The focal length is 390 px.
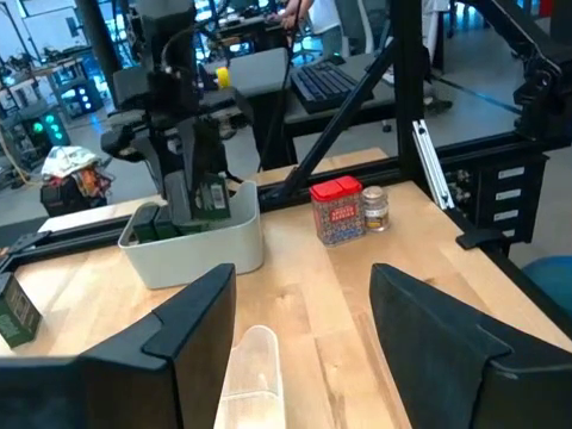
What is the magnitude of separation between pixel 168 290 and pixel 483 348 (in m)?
0.52

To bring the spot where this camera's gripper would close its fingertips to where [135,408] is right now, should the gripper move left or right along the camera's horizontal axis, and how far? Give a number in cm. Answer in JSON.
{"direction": "left", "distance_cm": 2.4}

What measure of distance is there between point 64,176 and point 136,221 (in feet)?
7.60

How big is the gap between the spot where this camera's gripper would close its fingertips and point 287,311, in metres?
0.36

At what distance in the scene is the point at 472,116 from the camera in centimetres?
310.3

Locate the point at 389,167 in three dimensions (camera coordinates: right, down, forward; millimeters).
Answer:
(186, -85, 709)

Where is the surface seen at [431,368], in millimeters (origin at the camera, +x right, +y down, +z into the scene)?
(29, 30, 77)

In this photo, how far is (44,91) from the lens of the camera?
470.0 centimetres

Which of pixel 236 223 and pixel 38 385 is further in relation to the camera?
pixel 236 223

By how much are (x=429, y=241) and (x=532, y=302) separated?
146 millimetres

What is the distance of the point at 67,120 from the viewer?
485.7cm

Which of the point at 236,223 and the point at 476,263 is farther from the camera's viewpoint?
the point at 236,223

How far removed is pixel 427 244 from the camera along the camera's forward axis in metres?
0.53

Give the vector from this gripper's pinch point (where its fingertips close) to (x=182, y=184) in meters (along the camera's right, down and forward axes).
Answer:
(-0.120, -0.054, 0.317)

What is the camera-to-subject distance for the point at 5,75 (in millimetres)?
3910

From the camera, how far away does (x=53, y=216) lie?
239.4 cm

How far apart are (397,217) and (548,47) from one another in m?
0.36

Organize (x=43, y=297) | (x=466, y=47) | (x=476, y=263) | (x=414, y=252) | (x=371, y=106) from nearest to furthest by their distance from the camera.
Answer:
(x=476, y=263), (x=414, y=252), (x=43, y=297), (x=371, y=106), (x=466, y=47)

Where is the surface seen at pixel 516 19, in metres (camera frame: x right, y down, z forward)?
(0.365, -0.309, 0.627)

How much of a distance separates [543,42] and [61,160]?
2.84 metres

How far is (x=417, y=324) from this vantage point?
0.08 metres

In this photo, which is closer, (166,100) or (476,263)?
(166,100)

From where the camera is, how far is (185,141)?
0.42 meters

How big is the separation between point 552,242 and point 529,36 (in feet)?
4.17

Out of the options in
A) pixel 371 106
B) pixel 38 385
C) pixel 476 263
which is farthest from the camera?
pixel 371 106

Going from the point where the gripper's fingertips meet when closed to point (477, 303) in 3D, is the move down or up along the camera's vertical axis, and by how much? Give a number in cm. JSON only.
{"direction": "down", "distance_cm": 7.6}

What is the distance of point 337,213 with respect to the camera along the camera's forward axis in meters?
0.54
